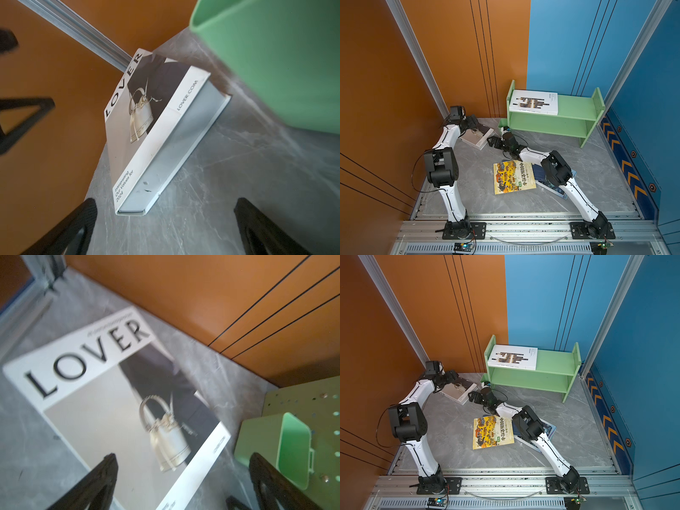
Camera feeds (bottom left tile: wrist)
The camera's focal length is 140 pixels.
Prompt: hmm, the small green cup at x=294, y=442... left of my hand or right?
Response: The small green cup at x=294, y=442? right.

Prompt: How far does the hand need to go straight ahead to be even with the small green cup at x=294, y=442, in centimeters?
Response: The small green cup at x=294, y=442: 11 centimeters.

